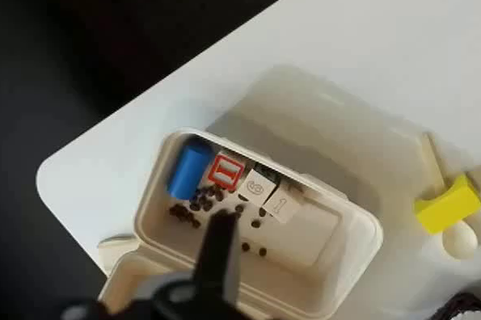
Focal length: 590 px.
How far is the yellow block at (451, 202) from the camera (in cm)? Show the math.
True span ≈ 6.3 cm
Edges: (419, 221), (475, 189)
Span in pixels = √((475 − 419)² + (221 − 189)²) = 64 px
Depth = focal length × true span ÷ span in pixels = 590 × 6.3 ÷ 64 = 58.1 cm
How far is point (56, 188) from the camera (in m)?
0.681
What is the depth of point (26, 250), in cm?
104.1
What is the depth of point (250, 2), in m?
1.341
